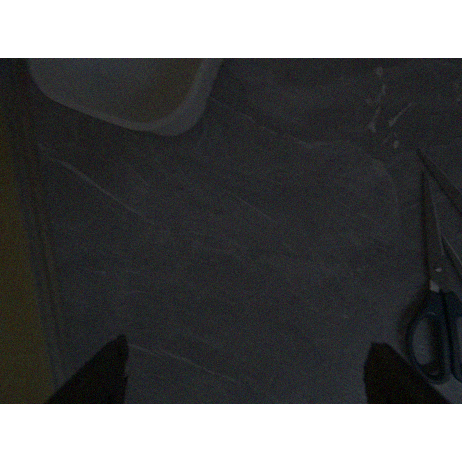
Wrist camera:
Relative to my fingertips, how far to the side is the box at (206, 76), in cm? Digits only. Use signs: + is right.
-2.9
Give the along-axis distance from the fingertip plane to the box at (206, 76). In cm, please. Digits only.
20.6
